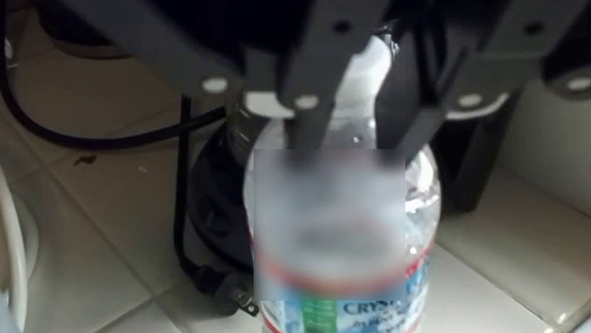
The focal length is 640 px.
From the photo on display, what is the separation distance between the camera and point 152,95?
48.4 centimetres

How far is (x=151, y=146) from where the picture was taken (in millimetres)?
440

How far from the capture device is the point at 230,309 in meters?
0.34

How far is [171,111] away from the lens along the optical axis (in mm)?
468

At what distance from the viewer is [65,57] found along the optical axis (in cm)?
52.1
